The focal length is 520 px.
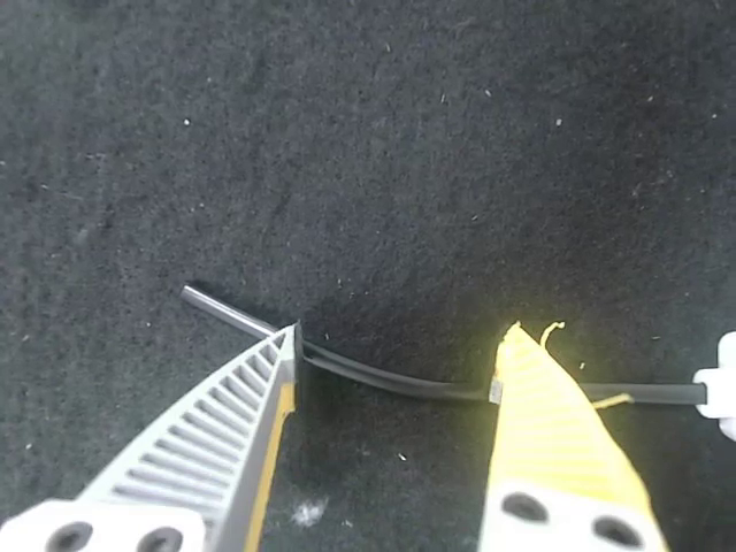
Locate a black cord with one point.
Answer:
(380, 377)

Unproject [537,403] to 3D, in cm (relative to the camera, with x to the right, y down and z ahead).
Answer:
(3.4, 2.5, 9.8)

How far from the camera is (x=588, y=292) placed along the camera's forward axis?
13.5cm

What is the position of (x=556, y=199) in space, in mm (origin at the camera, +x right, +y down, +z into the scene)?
(51, -18, 134)

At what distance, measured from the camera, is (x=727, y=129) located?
0.135 metres

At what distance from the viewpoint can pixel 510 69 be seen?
0.133m

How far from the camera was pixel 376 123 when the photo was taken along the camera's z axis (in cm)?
13.1

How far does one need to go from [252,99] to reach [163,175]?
2.9 cm

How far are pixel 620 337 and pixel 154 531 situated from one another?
0.117m

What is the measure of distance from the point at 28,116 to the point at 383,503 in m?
0.130

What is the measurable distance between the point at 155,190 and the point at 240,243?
0.080 ft

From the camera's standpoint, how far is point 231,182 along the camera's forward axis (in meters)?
0.130

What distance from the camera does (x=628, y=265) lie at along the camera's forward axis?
0.442 ft

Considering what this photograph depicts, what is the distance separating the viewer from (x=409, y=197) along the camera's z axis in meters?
0.132

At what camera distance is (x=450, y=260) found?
133 millimetres
